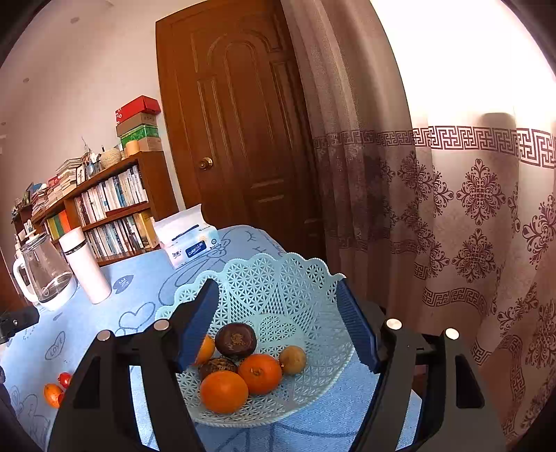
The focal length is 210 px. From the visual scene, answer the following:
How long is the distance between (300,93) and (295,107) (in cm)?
9.1

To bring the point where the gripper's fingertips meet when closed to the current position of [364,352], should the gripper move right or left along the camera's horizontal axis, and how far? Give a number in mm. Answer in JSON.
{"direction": "right", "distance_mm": 35}

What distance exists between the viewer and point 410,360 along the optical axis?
0.051 m

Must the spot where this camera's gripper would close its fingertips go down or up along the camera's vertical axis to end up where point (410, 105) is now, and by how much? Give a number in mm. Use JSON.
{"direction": "up", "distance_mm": 352}

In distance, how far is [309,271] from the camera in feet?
0.798

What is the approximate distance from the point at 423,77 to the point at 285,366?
1.948ft

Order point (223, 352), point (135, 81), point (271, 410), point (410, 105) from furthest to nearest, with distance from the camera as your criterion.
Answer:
point (135, 81), point (410, 105), point (223, 352), point (271, 410)

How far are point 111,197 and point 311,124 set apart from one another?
117.2 centimetres

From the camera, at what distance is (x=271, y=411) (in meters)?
0.113

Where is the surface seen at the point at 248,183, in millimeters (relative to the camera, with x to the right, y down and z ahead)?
(-150, -242, 1143)

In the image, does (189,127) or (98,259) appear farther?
(98,259)

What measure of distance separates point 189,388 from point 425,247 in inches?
25.02

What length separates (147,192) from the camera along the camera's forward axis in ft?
3.018

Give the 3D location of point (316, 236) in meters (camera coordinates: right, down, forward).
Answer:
(0.238, 0.051, 1.241)

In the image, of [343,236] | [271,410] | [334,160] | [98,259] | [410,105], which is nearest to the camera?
[271,410]

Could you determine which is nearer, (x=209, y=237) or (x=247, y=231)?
(x=209, y=237)

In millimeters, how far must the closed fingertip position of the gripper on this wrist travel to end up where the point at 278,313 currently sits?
136

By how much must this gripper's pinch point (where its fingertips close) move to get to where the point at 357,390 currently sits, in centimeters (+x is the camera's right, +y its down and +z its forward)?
(6.8, 10.2, 0.4)

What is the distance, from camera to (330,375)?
126 mm

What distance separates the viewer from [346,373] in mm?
154

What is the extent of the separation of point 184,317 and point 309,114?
0.931 metres

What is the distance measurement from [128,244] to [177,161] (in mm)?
593

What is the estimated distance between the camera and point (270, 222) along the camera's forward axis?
1.211 meters

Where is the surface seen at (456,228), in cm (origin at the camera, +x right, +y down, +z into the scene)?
(39.9, 0.2, 34.7)

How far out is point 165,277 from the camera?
38.0 centimetres

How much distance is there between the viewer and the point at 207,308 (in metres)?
0.098

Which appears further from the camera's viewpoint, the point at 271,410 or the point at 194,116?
the point at 194,116
